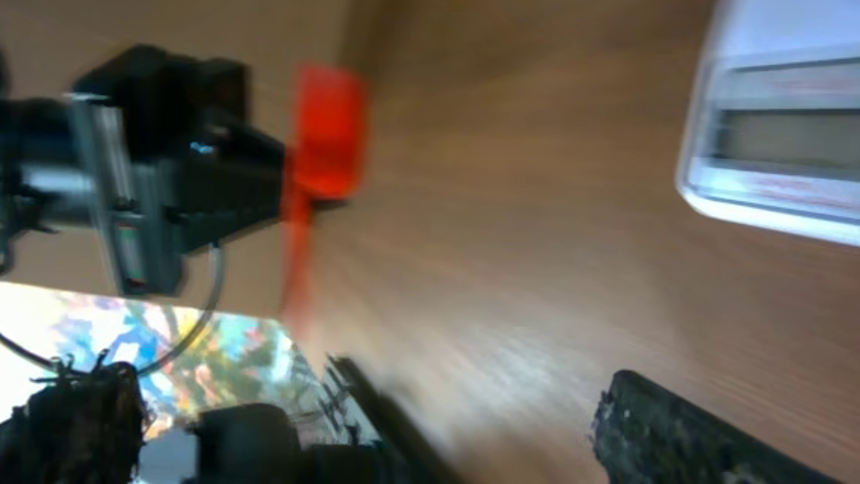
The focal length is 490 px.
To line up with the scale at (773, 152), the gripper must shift right.
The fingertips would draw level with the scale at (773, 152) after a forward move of 10.8 centimetres.
